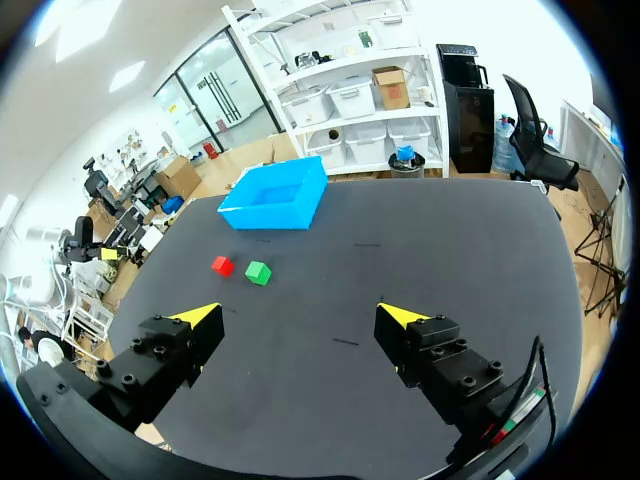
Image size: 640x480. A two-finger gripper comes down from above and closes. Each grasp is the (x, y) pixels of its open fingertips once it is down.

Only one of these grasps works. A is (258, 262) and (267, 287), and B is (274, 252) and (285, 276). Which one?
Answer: A

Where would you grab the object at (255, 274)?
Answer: [[250, 288], [267, 262]]

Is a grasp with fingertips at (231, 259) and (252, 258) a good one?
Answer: No

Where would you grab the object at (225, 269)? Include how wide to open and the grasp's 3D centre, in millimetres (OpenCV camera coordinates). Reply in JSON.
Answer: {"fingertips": [[217, 279], [231, 257]], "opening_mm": 59, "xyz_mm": [-179, 74, 423]}

